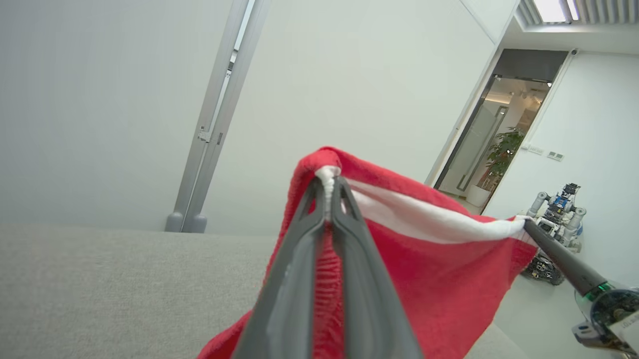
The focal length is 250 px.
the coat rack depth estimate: No coat rack in this image.
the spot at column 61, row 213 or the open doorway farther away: The open doorway.
